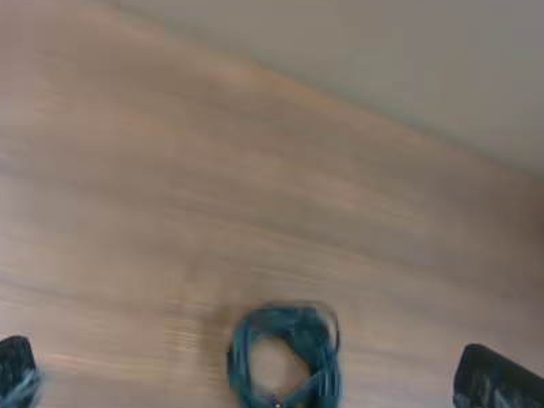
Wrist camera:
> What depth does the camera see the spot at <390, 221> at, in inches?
19.7
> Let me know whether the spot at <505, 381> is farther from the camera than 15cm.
No.
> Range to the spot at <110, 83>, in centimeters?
42.2
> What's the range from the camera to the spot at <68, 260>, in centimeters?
31.8
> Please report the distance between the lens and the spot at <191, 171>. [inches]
16.2
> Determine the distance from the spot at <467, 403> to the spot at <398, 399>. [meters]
0.331
